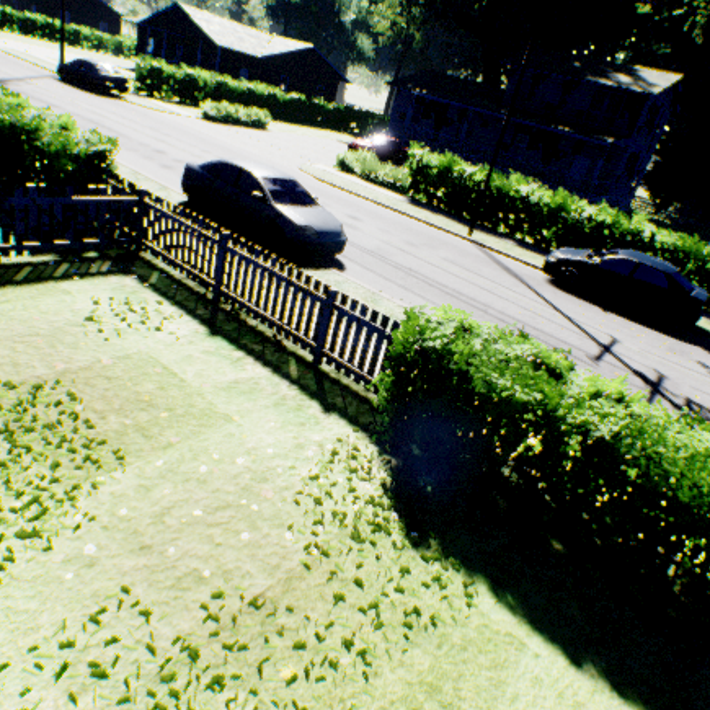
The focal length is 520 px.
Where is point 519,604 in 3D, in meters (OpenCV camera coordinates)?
(1.61, 2.40, 5.12)

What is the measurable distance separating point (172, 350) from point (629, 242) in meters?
17.9

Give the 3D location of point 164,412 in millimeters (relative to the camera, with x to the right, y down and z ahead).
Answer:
(-2282, 663, 6511)

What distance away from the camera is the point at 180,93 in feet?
123

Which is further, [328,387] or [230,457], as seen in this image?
[328,387]

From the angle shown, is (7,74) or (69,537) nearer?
(69,537)

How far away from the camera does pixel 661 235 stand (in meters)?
18.3

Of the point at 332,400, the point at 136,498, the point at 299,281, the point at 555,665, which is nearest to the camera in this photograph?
the point at 555,665

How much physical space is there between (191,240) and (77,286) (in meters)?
2.02

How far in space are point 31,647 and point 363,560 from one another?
2651 mm

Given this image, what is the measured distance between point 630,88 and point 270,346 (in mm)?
35605

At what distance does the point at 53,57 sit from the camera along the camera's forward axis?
44.3m

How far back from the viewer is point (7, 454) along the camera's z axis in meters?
5.28

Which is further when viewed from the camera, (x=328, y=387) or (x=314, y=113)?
(x=314, y=113)

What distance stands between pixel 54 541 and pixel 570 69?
42615 mm

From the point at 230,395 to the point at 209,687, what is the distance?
147 inches

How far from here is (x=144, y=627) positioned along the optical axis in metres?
4.21

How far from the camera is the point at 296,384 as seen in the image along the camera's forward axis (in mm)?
7725

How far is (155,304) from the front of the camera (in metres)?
8.94

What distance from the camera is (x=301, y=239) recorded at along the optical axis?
12126mm

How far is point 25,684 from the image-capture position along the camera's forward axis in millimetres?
3724

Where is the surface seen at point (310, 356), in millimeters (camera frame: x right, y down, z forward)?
(-691, -3, 8508)

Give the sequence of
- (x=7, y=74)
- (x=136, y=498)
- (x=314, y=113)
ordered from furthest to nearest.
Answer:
(x=314, y=113), (x=7, y=74), (x=136, y=498)
